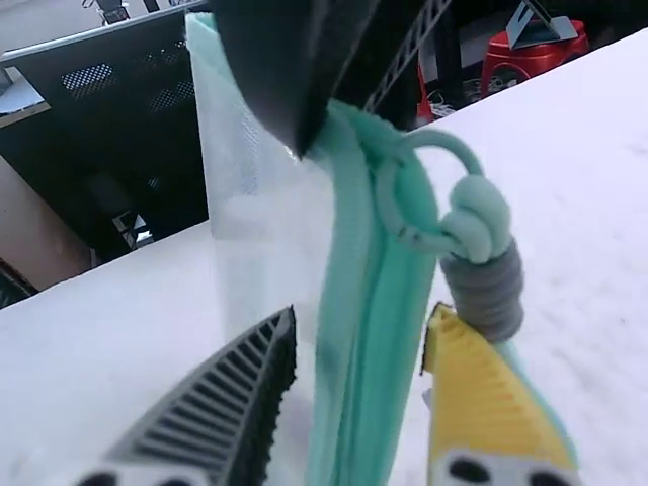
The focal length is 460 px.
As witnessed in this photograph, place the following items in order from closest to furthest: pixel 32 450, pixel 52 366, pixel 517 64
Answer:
1. pixel 32 450
2. pixel 52 366
3. pixel 517 64

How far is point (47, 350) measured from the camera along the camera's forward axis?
0.385 metres

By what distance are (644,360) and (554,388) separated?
49 mm

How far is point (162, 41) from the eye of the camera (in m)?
0.447

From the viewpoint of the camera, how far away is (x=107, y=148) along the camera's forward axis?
0.534 metres

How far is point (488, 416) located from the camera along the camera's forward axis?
0.089 metres

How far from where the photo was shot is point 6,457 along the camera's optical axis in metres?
0.304

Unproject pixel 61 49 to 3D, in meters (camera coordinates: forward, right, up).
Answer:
(0.429, -0.246, 0.184)

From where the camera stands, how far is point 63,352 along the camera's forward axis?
0.377 meters

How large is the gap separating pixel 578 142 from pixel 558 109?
7.7 cm

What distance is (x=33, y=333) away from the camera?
409 millimetres

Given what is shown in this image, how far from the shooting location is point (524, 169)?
1.350 ft

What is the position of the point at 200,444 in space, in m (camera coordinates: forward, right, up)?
(0.080, -0.021, -0.035)

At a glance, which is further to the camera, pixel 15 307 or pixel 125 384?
pixel 15 307

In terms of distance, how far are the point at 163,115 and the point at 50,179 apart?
1.024 m

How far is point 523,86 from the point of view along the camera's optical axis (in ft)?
1.818

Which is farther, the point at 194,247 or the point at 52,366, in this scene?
the point at 194,247

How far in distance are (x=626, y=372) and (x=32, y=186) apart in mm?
1457

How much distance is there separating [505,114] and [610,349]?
1.076 feet

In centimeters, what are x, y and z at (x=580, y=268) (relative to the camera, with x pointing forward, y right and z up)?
(30.2, 16.9, -1.5)

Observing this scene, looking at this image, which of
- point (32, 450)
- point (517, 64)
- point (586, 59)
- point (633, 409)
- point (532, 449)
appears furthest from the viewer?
point (517, 64)

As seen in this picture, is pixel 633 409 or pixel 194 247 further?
pixel 194 247
